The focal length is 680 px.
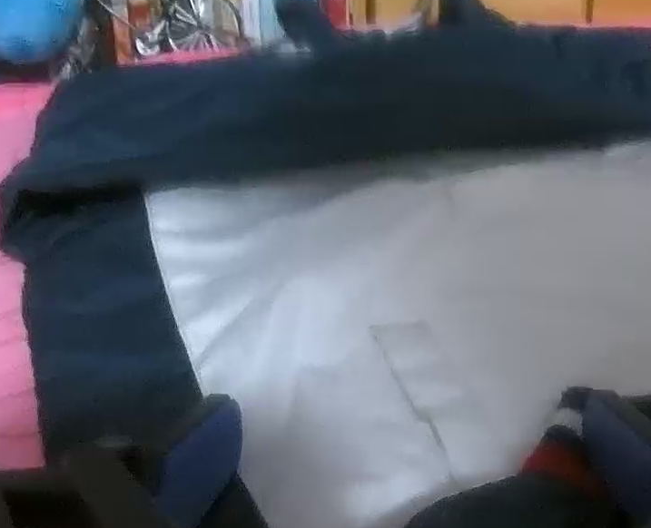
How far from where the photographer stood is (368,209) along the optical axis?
0.807ft

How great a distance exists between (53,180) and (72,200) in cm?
1.2

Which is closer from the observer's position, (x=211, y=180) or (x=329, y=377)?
(x=329, y=377)

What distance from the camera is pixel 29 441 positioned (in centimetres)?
16.6

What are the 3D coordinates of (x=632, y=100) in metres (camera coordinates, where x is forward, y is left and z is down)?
(0.334, -0.166, -0.090)

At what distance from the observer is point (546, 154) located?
0.292 m

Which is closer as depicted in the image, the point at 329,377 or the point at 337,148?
the point at 329,377

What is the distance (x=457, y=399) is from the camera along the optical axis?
16.5 cm

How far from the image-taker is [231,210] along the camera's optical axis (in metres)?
0.245

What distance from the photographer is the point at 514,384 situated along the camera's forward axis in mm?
168

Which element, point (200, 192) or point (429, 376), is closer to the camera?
point (429, 376)

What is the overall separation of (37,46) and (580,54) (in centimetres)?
36.1

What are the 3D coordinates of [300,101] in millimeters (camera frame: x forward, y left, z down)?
(304, 12, -74)

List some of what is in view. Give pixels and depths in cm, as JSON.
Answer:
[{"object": "navy jacket", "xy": [380, 96], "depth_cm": 30.7}]

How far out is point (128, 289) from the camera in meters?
0.205

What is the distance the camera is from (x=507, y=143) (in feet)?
0.968

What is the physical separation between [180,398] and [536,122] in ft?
0.711

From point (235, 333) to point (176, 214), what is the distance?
69 millimetres
